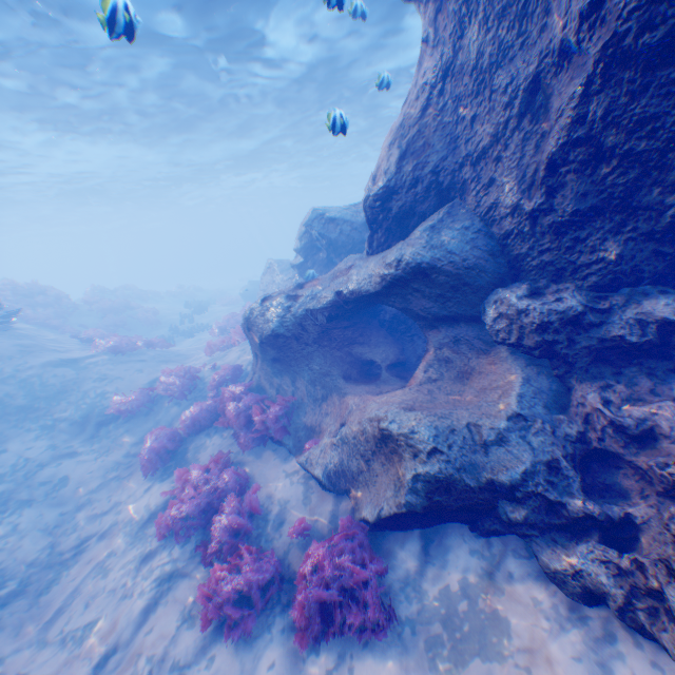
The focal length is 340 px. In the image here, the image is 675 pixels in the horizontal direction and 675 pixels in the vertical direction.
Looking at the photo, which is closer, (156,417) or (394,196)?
(394,196)

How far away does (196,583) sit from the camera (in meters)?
6.08

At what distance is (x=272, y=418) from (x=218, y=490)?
2.01 metres

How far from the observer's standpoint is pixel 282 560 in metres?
5.98

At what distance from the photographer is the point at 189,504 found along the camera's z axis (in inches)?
279

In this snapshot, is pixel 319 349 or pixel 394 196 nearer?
pixel 394 196

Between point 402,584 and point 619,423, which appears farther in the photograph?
point 402,584

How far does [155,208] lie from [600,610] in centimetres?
6151

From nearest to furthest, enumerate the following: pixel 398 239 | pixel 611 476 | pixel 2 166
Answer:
pixel 611 476 → pixel 398 239 → pixel 2 166

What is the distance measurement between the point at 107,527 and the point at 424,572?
7253 mm

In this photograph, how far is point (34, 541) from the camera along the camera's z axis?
24.8 feet

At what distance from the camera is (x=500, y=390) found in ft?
17.9

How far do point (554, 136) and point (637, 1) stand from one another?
4.53ft

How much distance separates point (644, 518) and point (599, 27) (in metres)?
5.40

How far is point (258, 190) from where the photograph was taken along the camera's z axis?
50031mm

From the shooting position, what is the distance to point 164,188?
39.5 m

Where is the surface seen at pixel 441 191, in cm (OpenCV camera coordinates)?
(203, -286, 661)

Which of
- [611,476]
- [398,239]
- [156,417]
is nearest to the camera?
[611,476]

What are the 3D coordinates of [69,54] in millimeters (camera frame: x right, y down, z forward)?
(-10873, -11472, 13672)

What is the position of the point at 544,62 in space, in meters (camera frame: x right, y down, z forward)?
(2.69, -3.56, 4.38)

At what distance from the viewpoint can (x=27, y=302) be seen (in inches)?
786

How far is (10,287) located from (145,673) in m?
24.8

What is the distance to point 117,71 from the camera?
15.3m
